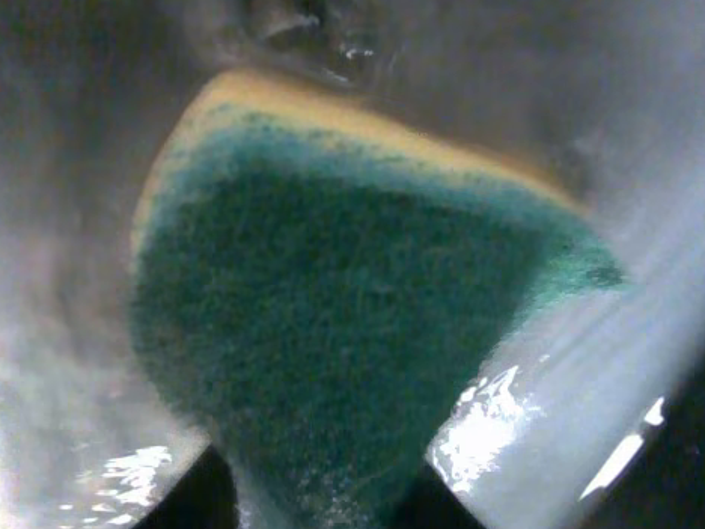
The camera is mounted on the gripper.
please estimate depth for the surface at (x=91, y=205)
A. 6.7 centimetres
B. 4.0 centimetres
A.
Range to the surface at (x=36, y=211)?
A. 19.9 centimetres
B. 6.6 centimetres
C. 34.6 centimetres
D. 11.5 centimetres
B.
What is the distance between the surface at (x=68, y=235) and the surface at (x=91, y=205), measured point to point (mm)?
6 millimetres.
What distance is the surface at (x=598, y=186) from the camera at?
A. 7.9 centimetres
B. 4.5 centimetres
A.
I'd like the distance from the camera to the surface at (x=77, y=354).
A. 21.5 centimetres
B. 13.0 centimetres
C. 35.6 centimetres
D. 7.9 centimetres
D.
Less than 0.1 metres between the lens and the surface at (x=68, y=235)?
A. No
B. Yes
B.
